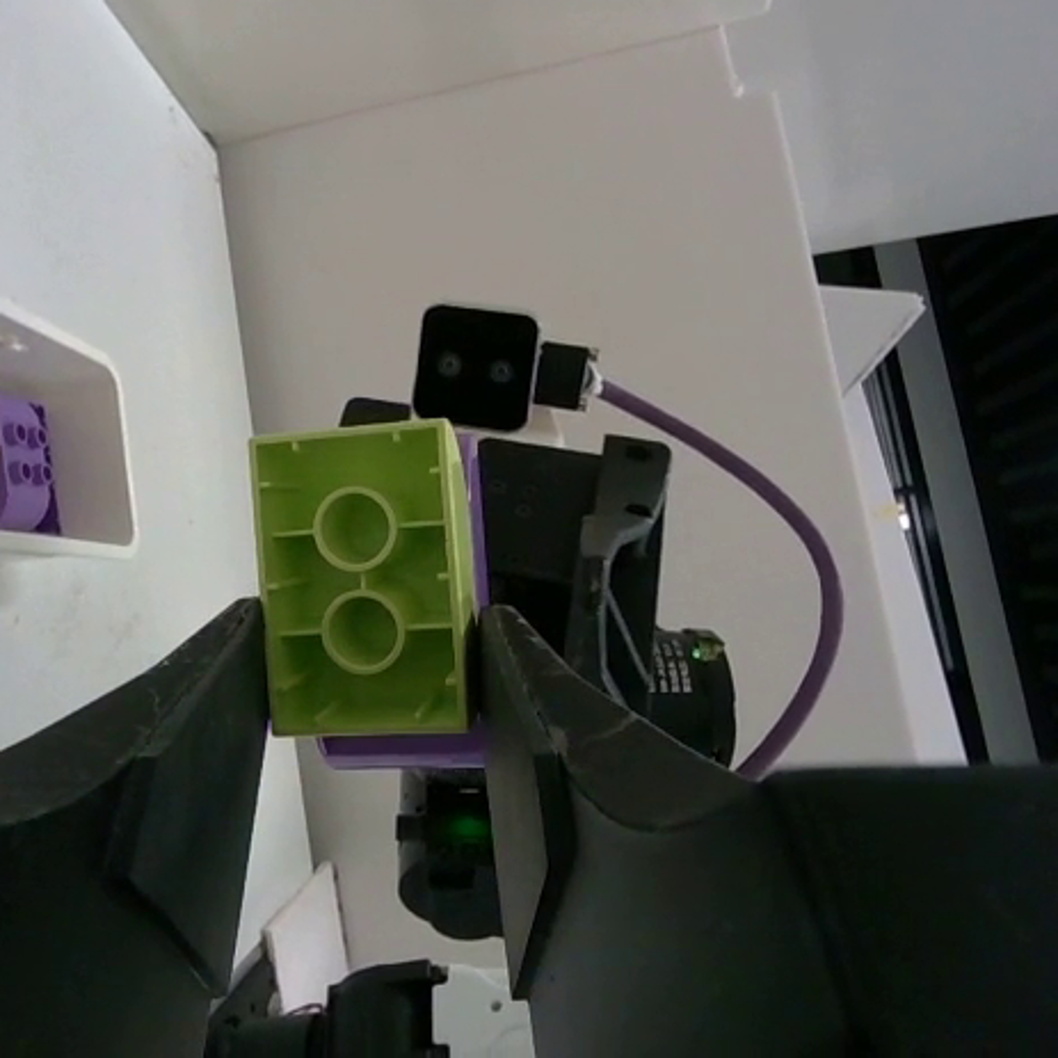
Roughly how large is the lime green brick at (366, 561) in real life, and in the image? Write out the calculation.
Real size ≈ 4.6 cm
Edges: (356, 428), (379, 731)
Apparent size = √((379 − 356)² + (731 − 428)²) = 304 px
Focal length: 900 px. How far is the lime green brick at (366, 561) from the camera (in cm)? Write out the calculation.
Depth = focal length × real size ÷ apparent size = 900 × 4.6 ÷ 304 = 13.6 cm
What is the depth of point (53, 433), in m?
0.421
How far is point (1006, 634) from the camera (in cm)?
349.2
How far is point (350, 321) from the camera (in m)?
0.877
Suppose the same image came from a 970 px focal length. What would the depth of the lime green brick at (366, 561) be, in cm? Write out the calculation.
Depth = focal length × real size ÷ apparent size = 970 × 4.6 ÷ 304 = 14.7 cm
